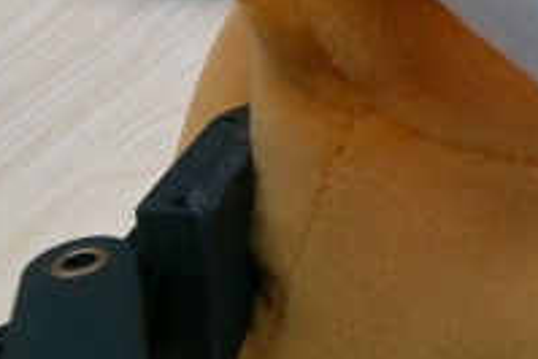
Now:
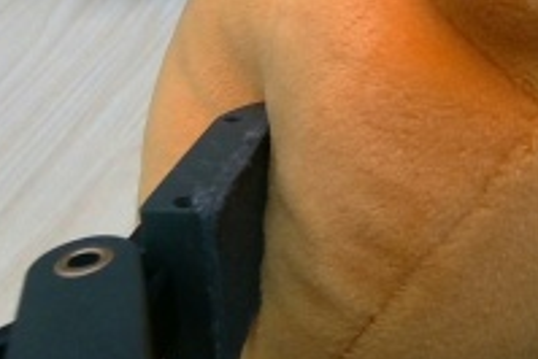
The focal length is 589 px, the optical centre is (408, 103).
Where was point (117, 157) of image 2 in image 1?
[91, 180]
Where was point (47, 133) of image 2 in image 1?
[13, 130]
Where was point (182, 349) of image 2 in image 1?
on the gripper
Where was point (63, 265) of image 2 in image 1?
on the gripper
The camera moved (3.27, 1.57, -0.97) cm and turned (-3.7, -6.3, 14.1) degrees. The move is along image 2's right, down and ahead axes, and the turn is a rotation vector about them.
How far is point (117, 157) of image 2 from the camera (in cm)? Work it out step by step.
In image 1: (91, 180)
Lens distortion: small
With the camera's turn undone = (91, 180) rotated by (3.7, 6.3, -14.1) degrees = (194, 202)
Disparity in x = 194 - 117 = 77 px
Pixels from centre = 194 - 408 = -214 px
Depth = (focal length * move right - pixels from centre * move ahead) / disparity = (589 * 3.27 - (-214) * (-0.97)) / 77 = (1926.03 - 207.58) / 77 = 1718.45 / 77 = 22.3 cm
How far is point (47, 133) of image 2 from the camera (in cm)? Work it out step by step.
In image 1: (13, 130)
Lens distortion: small
With the camera's turn undone = (13, 130) rotated by (3.7, 6.3, -14.1) degrees = (114, 173)
Disparity in x = 114 - 47 = 67 px
Pixels from centre = 114 - 408 = -294 px
Depth = (focal length * move right - pixels from centre * move ahead) / disparity = (589 * 3.27 - (-294) * (-0.97)) / 67 = (1926.03 - 285.18) / 67 = 1640.85 / 67 = 24.5 cm
